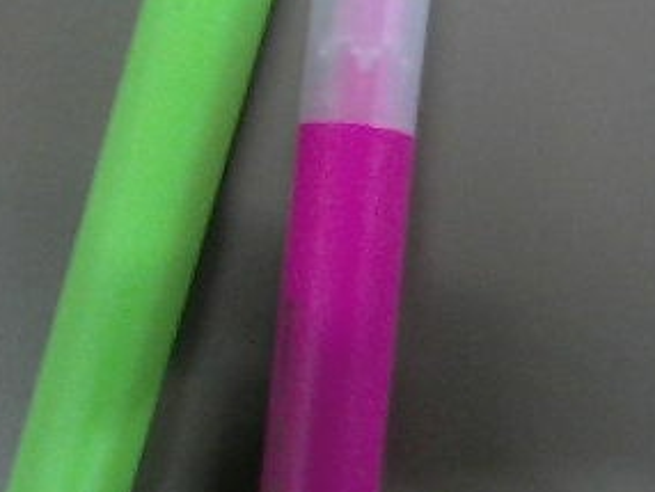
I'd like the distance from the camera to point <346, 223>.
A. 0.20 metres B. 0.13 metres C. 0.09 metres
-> B.
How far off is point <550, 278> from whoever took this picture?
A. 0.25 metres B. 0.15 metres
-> B.
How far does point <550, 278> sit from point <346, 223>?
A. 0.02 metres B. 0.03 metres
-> B.
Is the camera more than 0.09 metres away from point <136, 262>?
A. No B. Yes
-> B.
